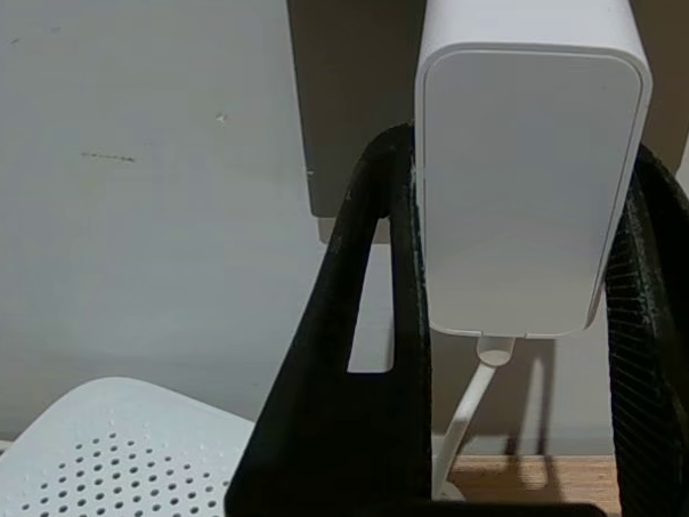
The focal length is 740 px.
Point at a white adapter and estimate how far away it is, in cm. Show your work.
Position in the image: (532, 86)
Edge pixels: (415, 118), (645, 118)
Apparent span = 645 - 415 = 230 px
Real span ≈ 2.9 cm
Depth = focal length · real span / apparent span = 740 · 2.9 / 230 = 9.3 cm
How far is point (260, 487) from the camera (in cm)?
6.9
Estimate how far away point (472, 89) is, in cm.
9.2
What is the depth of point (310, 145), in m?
0.176
